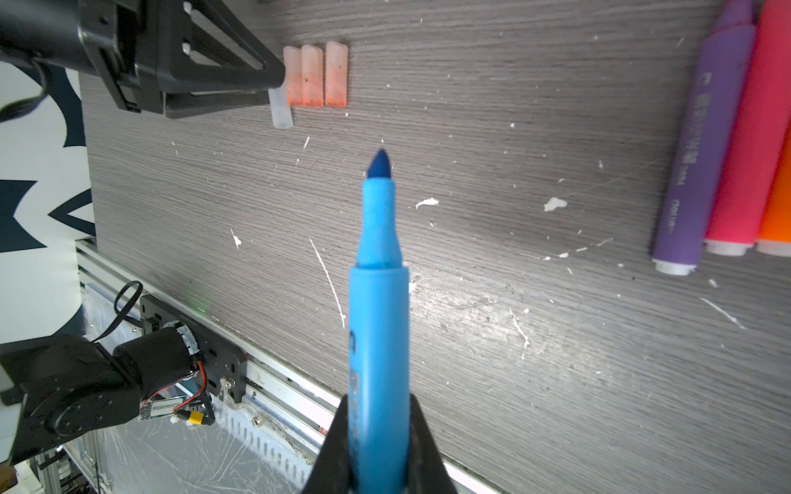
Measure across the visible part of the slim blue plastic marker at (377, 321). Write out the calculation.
Actual size: about 1.4 cm
Edges: (349, 321), (408, 321)
Size in the image = 408 - 349 = 59 px
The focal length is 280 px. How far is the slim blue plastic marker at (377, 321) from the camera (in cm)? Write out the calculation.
Depth = focal length * actual size / size in the image = 280 * 1.4 / 59 = 6.6 cm
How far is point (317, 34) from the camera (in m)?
0.210
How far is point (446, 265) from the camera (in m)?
0.195
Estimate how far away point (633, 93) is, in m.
0.137
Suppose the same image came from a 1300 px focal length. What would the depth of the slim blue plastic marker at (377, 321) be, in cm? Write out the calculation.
Depth = focal length * actual size / size in the image = 1300 * 1.4 / 59 = 30.8 cm
